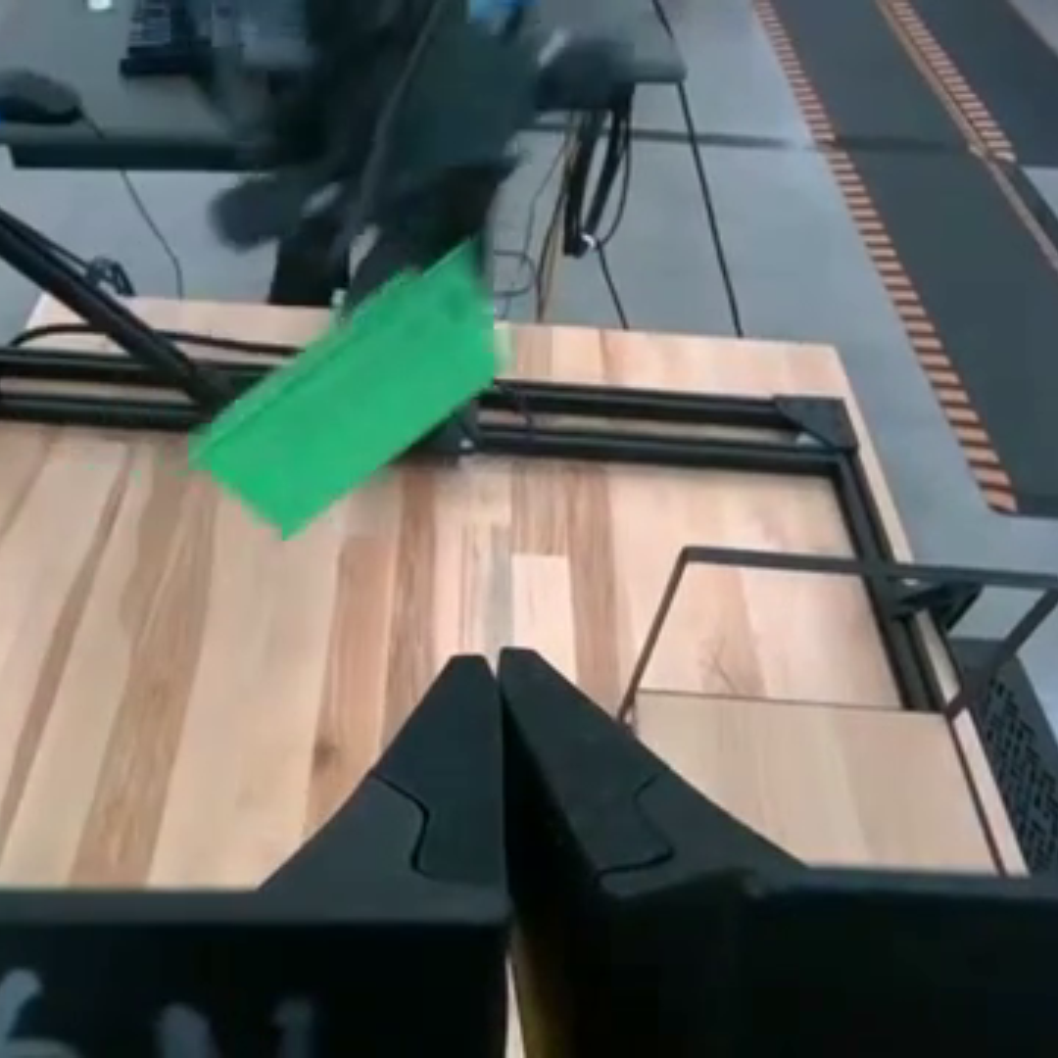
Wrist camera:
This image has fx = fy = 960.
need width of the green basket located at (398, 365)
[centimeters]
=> About 6.1 centimeters.
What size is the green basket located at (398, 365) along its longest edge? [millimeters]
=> About 136 millimeters.
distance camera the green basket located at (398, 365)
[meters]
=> About 0.408 meters.
